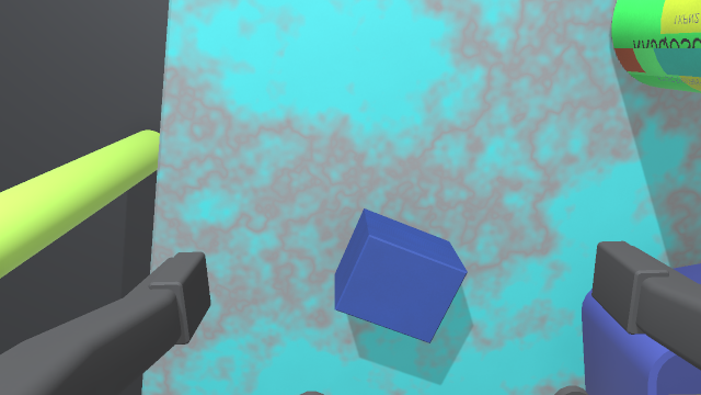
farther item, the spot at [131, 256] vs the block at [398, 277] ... The spot at [131, 256]
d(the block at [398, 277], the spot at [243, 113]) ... 113mm
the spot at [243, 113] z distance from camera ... 251mm
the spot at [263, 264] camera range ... 276mm
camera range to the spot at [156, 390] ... 297mm
